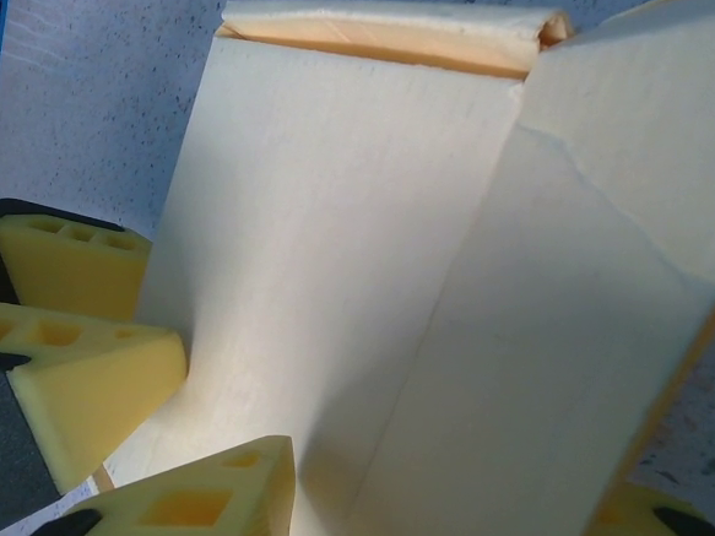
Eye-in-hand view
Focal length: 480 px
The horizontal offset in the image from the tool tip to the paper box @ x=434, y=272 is 0.010 m to the right.
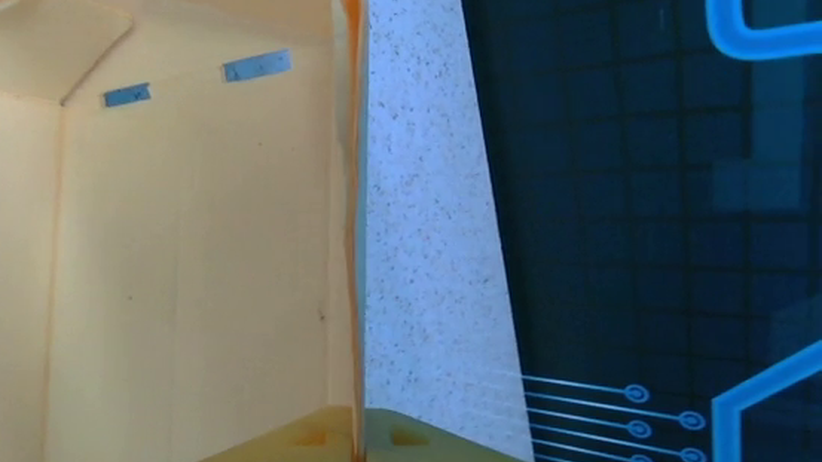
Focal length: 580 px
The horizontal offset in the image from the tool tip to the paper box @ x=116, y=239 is 0.063 m to the left.
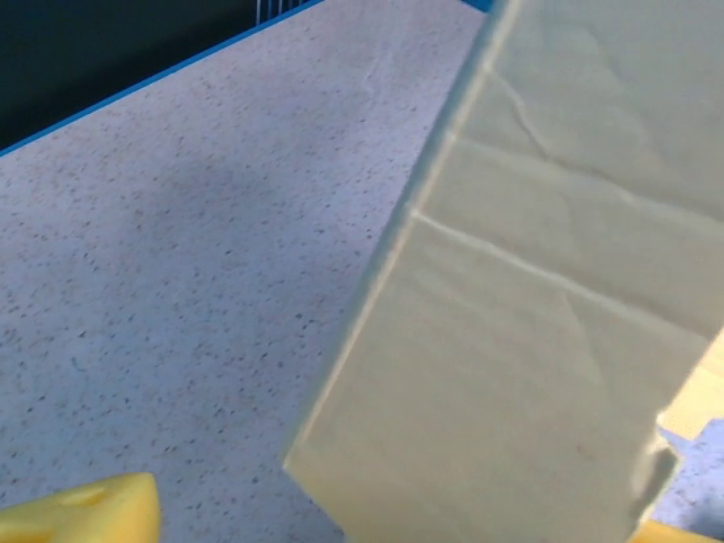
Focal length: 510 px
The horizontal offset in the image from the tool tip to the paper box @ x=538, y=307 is 0.025 m to the right.
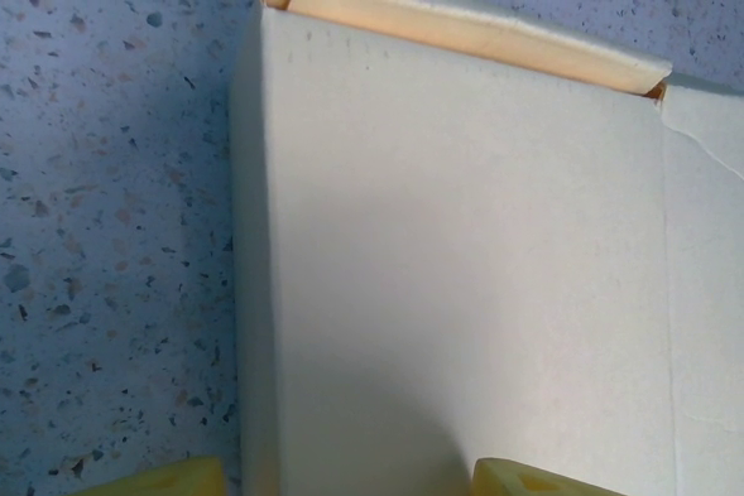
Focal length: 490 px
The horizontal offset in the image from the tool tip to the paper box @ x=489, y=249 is 0.029 m to the right.
